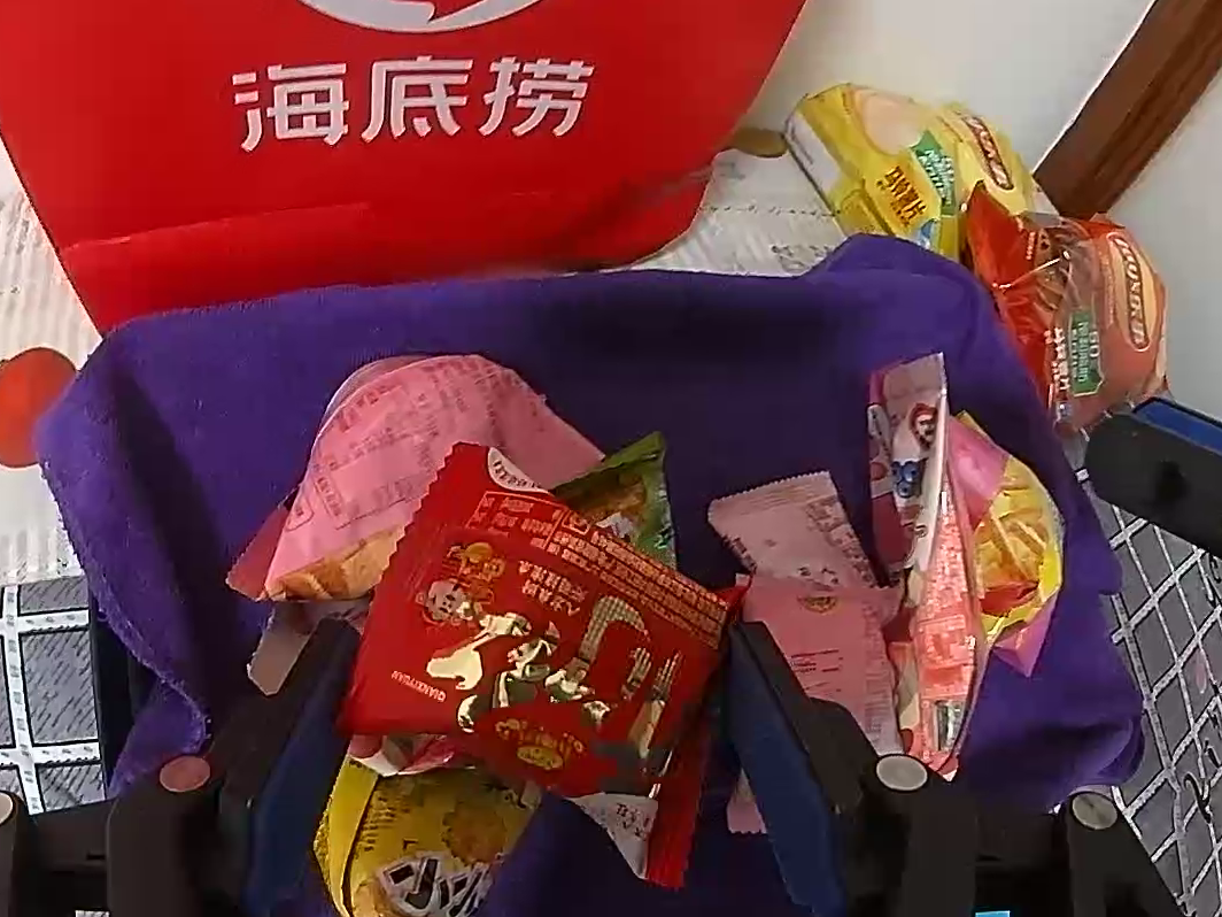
Width across the red snack packet at (542, 645), please. Answer in millimetres. 55 mm
Hey, which is nearer the camera, the red snack packet at (542, 645) or the purple cloth at (577, 369)? the red snack packet
